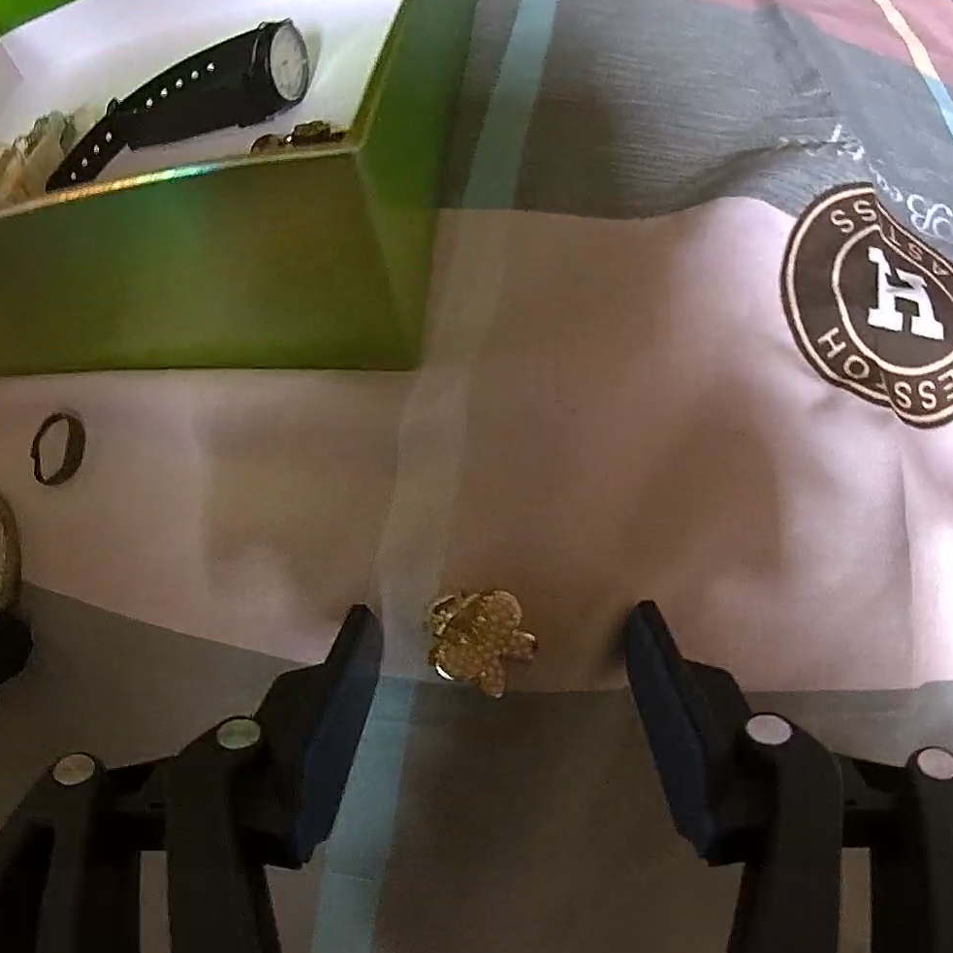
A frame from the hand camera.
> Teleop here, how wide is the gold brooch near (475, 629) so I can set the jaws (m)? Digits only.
0.022
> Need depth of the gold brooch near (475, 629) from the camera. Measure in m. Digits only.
0.120
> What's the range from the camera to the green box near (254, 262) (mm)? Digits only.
99
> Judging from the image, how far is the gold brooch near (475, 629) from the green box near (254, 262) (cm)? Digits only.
8.4
